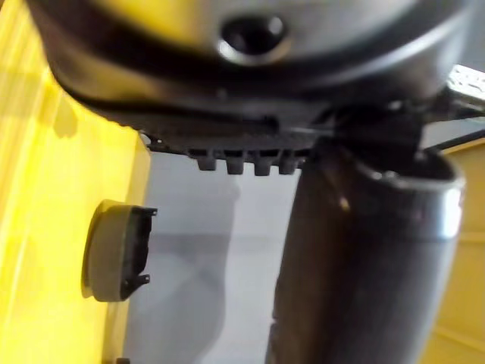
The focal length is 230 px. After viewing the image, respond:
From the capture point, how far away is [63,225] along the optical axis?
0.223 m

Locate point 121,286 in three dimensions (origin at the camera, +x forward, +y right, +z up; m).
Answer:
(0.306, -0.178, -0.124)

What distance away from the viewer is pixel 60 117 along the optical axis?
0.674 ft

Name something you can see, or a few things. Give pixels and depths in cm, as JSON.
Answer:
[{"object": "housing", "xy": [114, 250], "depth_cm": 29.4}]

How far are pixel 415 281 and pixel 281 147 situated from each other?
0.044 metres

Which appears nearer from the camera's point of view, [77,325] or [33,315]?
[33,315]

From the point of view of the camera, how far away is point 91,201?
0.939 feet

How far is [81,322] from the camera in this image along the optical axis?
28.0cm

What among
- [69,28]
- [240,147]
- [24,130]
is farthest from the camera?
[24,130]

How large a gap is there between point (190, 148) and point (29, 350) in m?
0.236

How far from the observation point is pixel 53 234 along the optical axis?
207 millimetres

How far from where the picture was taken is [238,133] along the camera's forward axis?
0.061m

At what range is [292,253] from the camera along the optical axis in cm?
6.3

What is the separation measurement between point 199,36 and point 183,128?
23 mm

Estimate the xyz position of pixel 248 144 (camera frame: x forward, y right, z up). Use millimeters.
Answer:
(67, -1, 15)

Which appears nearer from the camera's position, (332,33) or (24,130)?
(332,33)

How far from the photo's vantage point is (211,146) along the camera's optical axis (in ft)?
0.231
